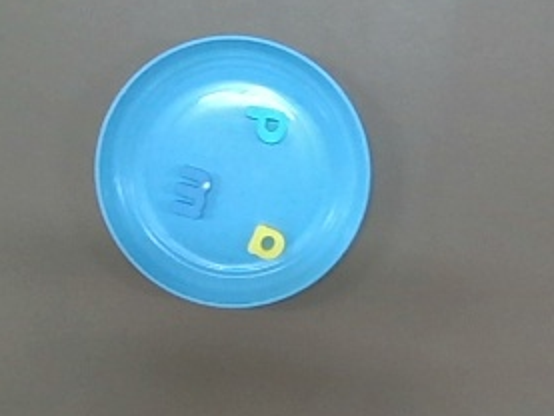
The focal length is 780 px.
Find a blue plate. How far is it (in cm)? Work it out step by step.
Location: (231, 151)
Edge pixels: (97, 172), (369, 172)
Size in pixels = 369 - 97 = 272 px
Physical size: about 19.6 cm
Depth = focal length * physical size / size in pixels = 780 * 19.6 / 272 = 56.2 cm
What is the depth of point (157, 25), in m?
0.566
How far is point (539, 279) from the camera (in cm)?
60.8
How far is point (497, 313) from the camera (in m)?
0.610
